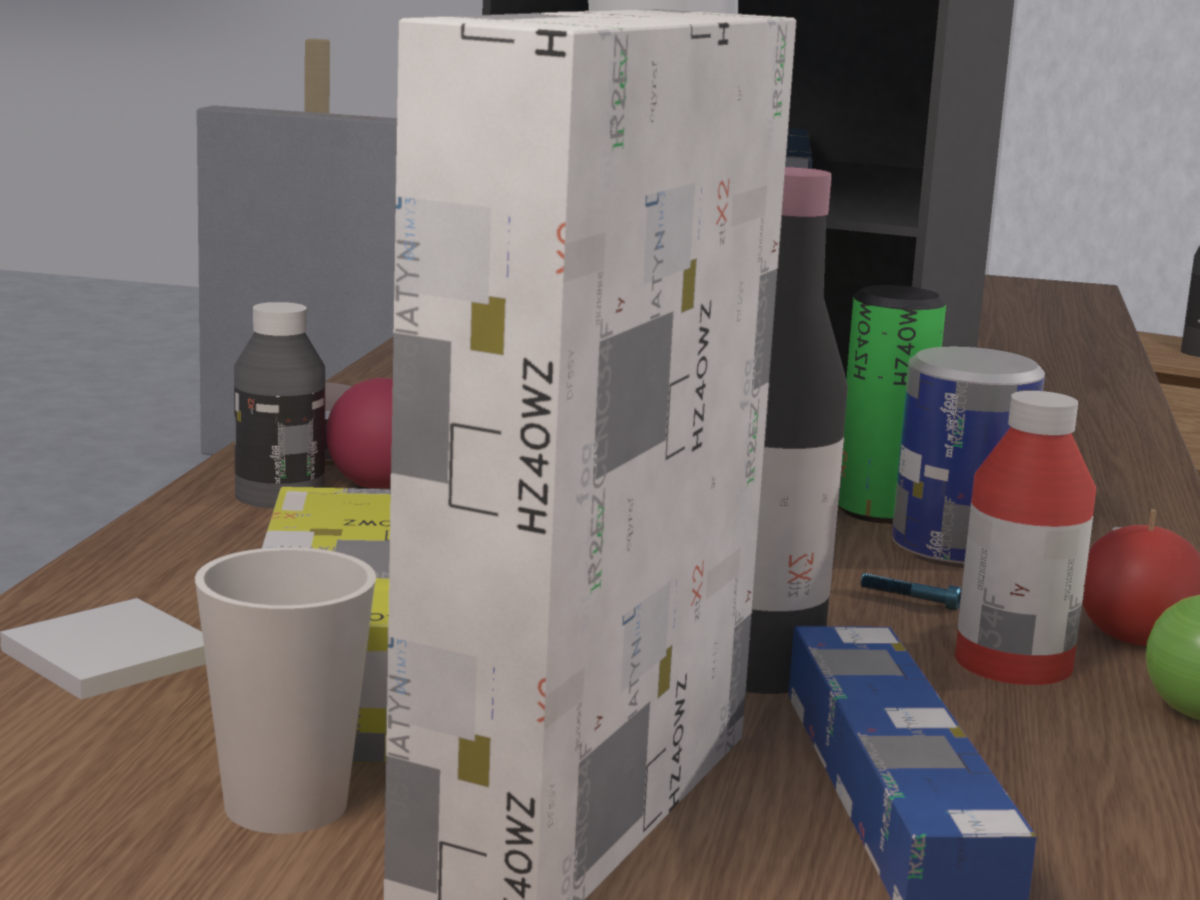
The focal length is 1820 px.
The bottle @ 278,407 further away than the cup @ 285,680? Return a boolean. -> True
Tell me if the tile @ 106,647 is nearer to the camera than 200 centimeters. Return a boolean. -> True
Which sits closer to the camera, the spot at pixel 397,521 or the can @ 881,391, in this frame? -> The spot at pixel 397,521
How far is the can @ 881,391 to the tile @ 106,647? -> 46.5 centimeters
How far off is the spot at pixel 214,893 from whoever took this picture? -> 63.0 centimeters
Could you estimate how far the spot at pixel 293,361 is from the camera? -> 102.7 centimeters
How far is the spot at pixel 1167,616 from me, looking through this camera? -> 81.0 centimeters
